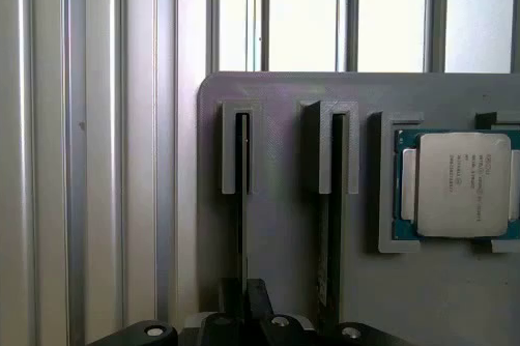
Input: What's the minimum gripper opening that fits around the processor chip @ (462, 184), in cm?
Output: 3.9 centimetres.
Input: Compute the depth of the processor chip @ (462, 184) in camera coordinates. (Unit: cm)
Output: 16.1 centimetres.
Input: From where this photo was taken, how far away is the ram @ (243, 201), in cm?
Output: 15.3 centimetres.
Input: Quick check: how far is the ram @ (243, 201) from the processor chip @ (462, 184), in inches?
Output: 3.5 inches.
